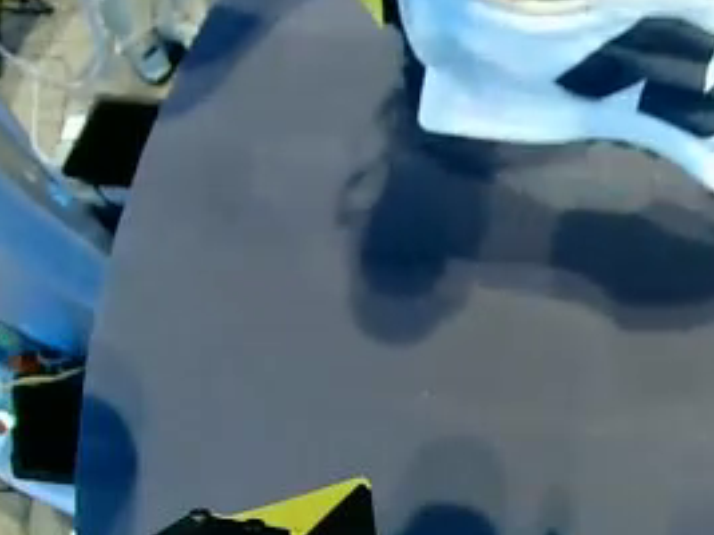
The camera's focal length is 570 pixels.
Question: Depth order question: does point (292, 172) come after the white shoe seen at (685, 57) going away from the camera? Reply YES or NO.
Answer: YES.

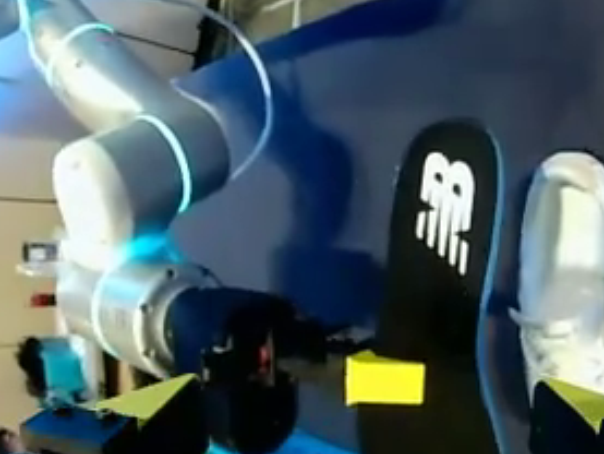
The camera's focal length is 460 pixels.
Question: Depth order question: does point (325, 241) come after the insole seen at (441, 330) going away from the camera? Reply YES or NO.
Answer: YES.

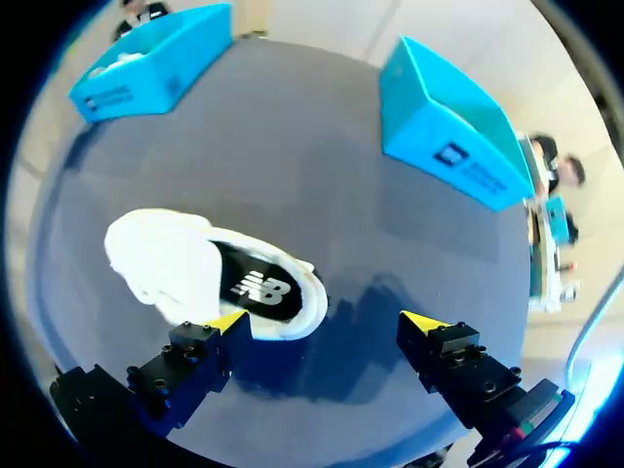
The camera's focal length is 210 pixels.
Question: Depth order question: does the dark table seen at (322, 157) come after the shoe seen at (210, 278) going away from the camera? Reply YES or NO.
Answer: YES.

